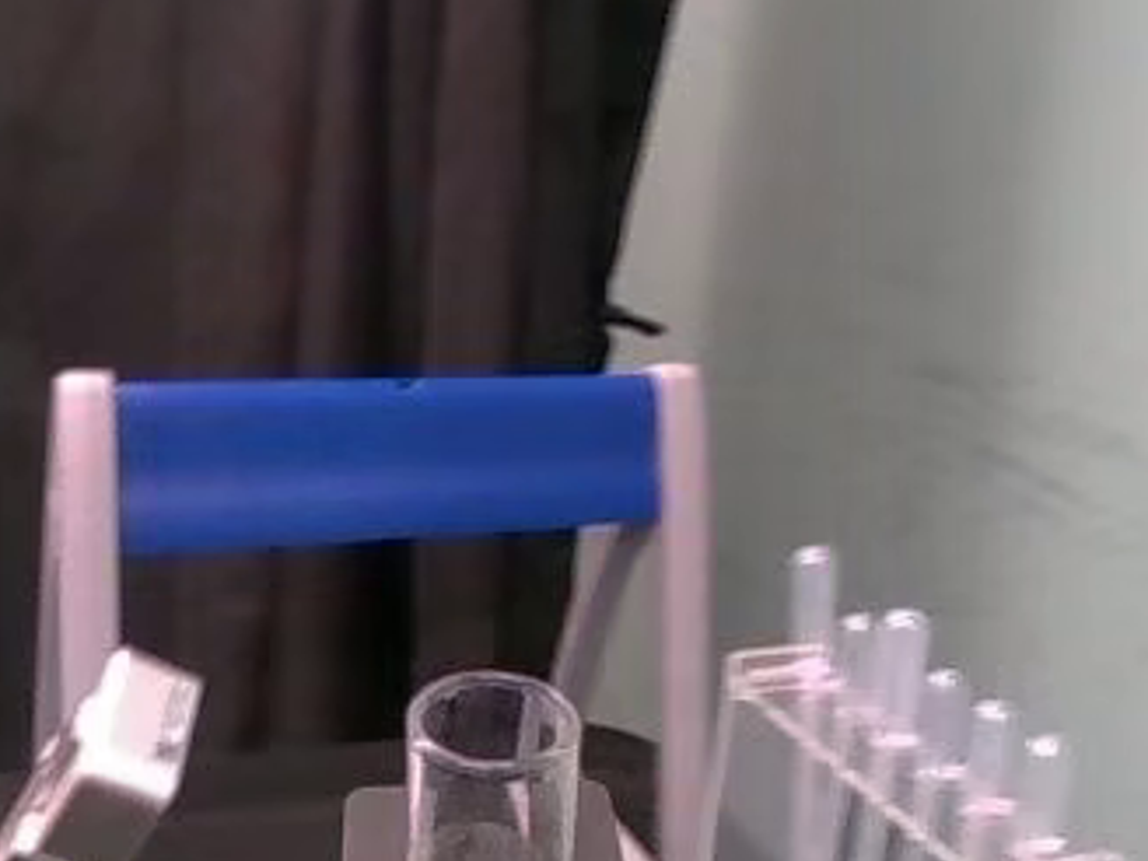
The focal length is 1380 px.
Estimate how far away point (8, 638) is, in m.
1.285
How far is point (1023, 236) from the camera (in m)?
0.927
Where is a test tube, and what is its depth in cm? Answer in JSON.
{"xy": [495, 740], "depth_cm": 14.8}
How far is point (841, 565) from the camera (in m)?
1.128
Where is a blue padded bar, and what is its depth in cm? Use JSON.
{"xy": [229, 463], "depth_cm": 58.6}
